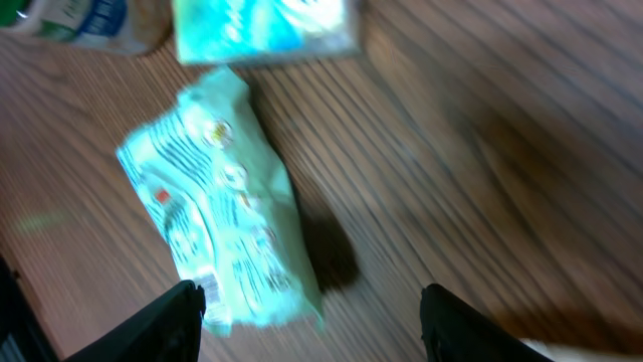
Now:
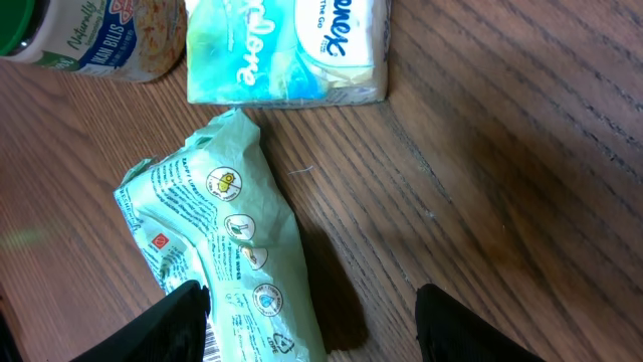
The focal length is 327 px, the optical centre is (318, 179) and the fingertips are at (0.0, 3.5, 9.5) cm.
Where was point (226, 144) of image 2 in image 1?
[218, 99]
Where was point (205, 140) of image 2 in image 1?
[198, 96]
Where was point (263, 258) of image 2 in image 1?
[257, 204]
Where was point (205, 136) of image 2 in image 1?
[198, 93]
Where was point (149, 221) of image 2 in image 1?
[150, 177]
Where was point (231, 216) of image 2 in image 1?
[225, 167]
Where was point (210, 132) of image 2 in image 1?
[202, 89]
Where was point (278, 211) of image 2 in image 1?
[269, 162]
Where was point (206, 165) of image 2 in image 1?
[200, 119]
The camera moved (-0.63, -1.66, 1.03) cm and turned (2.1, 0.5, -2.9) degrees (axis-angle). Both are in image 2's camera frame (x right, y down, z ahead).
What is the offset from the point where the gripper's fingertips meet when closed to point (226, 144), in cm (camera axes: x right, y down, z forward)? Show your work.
In image 1: (218, 99)
Lens distortion: small
Corrected for the turn = (218, 99) rotated by (-2.1, -0.5, 2.9) degrees = (220, 106)
Parallax in y = 106 − 144 = -38 px
Pixels from centre = 106 − 179 = -73 px
Depth = (focal length × move down − pixels from centre × move ahead) ÷ parallax = (327 × (-1.66) − (-73) × 1.03) ÷ (-38) = (-542.82 − (-75.19)) ÷ (-38) = -467.63 ÷ (-38) = 12.3 cm
Right of the camera = (x − centre x) × depth ÷ focal length = (226 − 318) × 12.3 ÷ 327 = -3.5 cm
Down from the camera = (y − centre y) × depth ÷ focal length = (144 − 179) × 12.3 ÷ 327 = -1.3 cm
Offset = (right, down, depth) − fingertips = (-3.5, -1.3, 12.3) − (0.0, 3.5, 9.5) = (-3.5, -4.8, 2.8) cm
Between the fingers? no
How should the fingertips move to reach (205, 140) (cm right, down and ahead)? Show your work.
In image 1: (198, 96)
Lens distortion: small
Corrected for the turn = (198, 96) rotated by (-2.1, -0.5, 2.9) degrees = (200, 102)
Parallax in y = 102 − 140 = -38 px
Pixels from centre = 102 − 179 = -77 px
Depth = (focal length × move down − pixels from centre × move ahead) ÷ parallax = (327 × (-1.66) − (-77) × 1.03) ÷ (-38) = (-542.82 − (-79.31)) ÷ (-38) = -463.51 ÷ (-38) = 12.2 cm
Right of the camera = (x − centre x) × depth ÷ focal length = (205 − 318) × 12.2 ÷ 327 = -4.2 cm
Down from the camera = (y − centre y) × depth ÷ focal length = (140 − 179) × 12.2 ÷ 327 = -1.5 cm
Offset = (right, down, depth) − fingertips = (-4.2, -1.5, 12.2) − (0.0, 3.5, 9.5) = (-4.2, -5.0, 2.7) cm
Between the fingers? no
